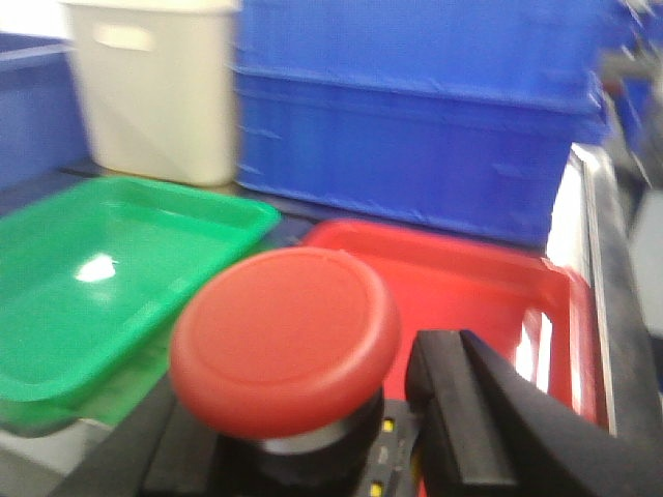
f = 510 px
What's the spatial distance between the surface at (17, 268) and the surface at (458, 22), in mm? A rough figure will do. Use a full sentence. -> The Euclidean distance from the surface at (17, 268) to the surface at (458, 22) measures 509 mm.
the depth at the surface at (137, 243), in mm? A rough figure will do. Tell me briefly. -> The depth of the surface at (137, 243) is 569 mm.
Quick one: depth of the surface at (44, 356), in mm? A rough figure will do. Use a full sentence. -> The surface at (44, 356) lies at roughly 405 mm from the camera.
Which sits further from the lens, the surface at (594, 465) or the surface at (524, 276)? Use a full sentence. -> Checking the surface at (524, 276) against the surface at (594, 465), the farther from the camera turns out to be the surface at (524, 276).
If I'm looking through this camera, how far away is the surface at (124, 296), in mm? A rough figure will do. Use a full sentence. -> The camera sees the surface at (124, 296) at a depth of 478 mm.
